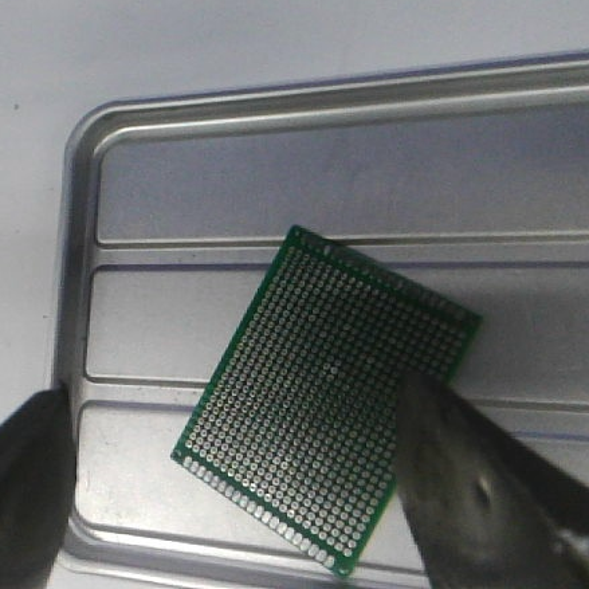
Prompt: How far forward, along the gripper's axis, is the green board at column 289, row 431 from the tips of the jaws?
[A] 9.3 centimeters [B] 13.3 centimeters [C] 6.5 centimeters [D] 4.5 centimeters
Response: [C]

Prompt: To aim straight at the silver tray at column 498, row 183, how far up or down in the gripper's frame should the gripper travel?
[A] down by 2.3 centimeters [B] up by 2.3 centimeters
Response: [B]

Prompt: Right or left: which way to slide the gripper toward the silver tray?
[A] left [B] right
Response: [B]

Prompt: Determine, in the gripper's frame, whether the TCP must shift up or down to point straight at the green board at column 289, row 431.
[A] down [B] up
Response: [A]

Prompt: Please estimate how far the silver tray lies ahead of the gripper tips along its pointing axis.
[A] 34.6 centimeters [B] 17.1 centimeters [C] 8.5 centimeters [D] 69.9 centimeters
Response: [C]

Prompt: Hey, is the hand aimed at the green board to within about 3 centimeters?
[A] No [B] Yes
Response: [A]

